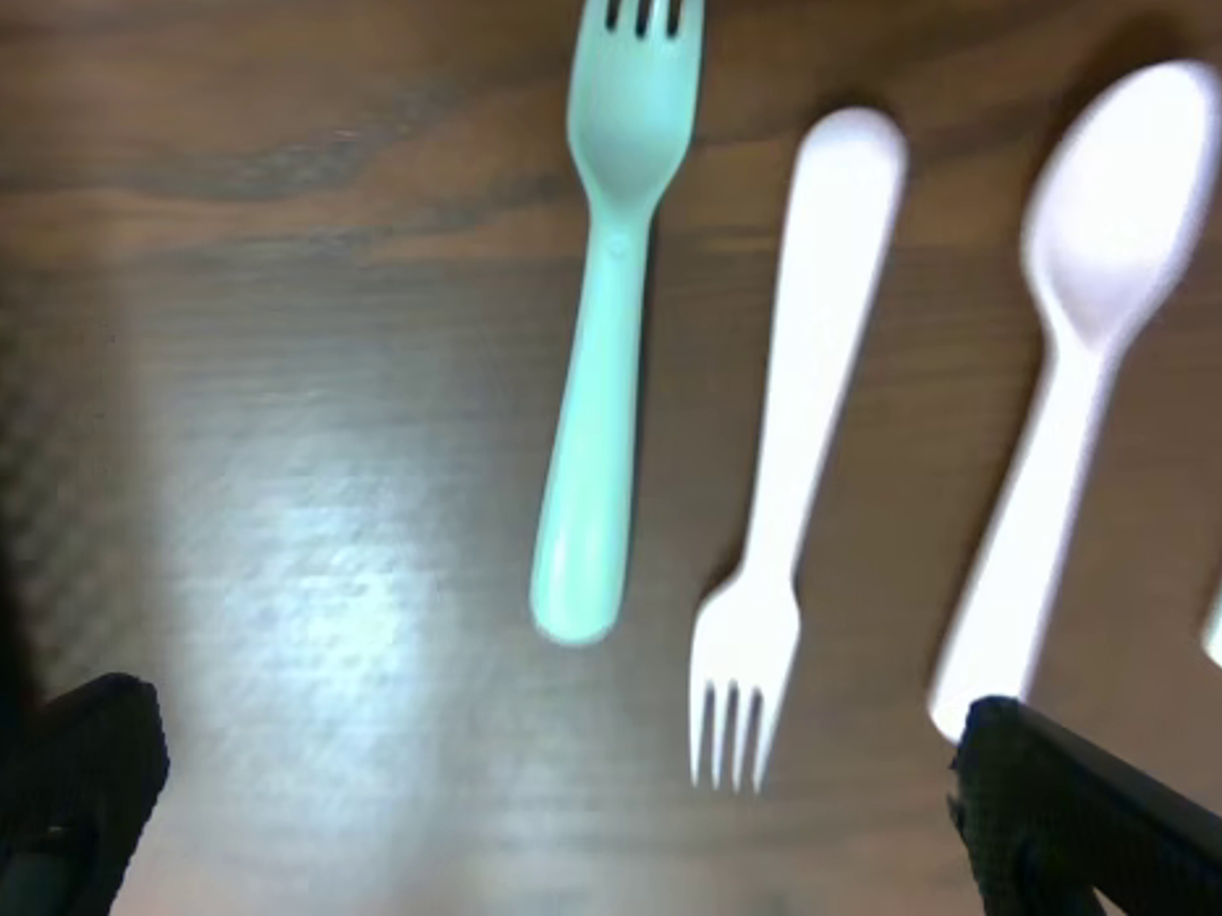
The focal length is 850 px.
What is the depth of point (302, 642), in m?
0.218
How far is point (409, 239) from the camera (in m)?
0.184
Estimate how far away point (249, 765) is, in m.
0.231
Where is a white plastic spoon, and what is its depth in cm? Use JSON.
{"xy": [1116, 213], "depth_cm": 17.1}
